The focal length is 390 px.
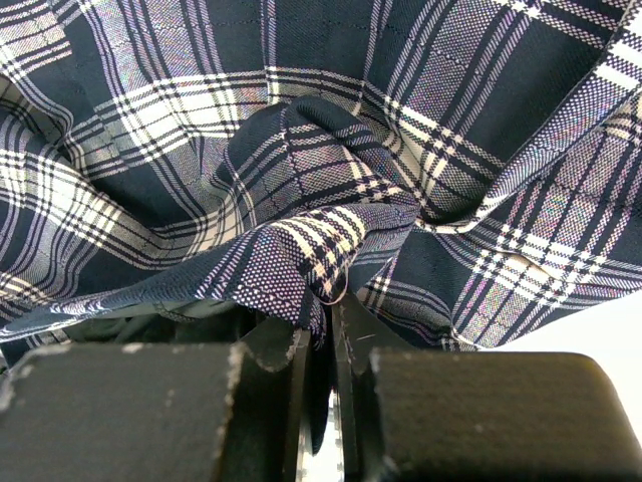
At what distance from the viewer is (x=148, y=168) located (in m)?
0.246

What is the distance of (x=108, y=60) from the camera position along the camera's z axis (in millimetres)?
216

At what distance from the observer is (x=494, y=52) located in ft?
0.455

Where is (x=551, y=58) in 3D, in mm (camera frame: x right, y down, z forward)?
(75, -57, 129)

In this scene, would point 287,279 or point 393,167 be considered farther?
point 393,167

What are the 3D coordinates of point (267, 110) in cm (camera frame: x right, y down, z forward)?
(-2.7, -6.0, 19.5)

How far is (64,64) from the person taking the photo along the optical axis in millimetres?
235

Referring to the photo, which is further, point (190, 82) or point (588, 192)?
point (190, 82)

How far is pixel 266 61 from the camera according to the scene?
0.193 metres

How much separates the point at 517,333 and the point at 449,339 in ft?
0.128

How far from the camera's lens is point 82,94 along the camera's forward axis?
241 mm

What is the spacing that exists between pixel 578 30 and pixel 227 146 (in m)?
0.157

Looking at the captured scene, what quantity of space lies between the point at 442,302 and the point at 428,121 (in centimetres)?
9.6

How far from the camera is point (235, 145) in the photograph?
0.667ft

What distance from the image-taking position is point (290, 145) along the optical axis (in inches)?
7.12

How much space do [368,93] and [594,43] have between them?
8.9 centimetres

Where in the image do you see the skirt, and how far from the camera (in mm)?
[301,171], 179 mm
